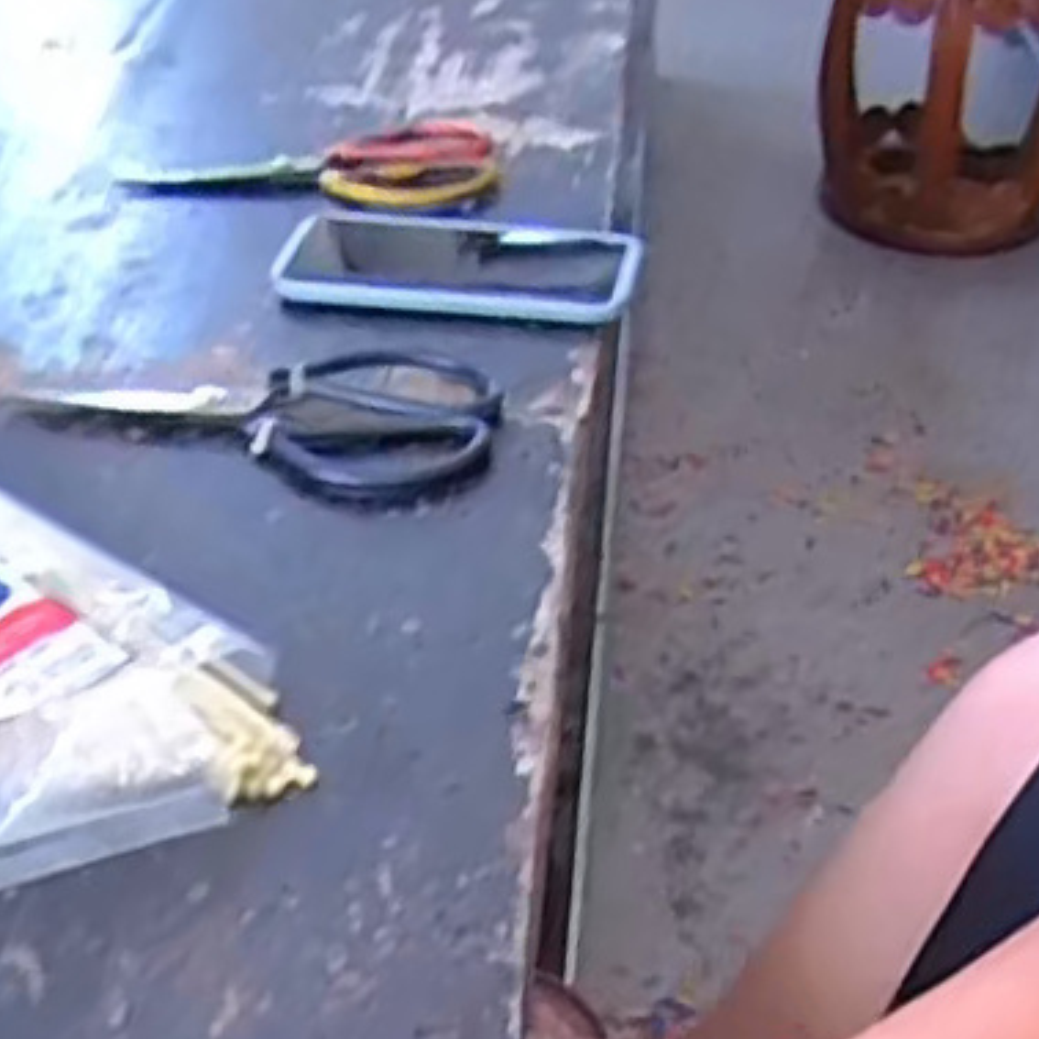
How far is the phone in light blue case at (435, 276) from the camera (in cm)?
76.3
